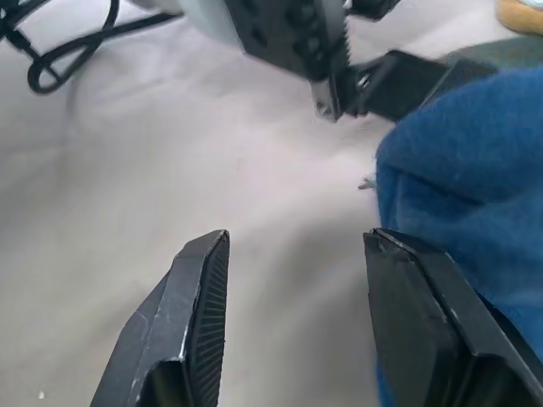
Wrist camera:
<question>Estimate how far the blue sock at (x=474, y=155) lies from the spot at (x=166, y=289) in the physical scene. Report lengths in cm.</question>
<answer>About 7.1 cm.</answer>
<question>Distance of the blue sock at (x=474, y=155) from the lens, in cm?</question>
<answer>About 8.2 cm.</answer>
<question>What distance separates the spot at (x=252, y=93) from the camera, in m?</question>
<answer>Around 0.198 m.</answer>
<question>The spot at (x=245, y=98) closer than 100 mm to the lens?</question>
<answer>no</answer>
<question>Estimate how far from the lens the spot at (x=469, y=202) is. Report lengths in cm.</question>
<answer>Estimated at 9.1 cm.</answer>
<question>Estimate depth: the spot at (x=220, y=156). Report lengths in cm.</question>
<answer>18.0 cm, roughly.</answer>
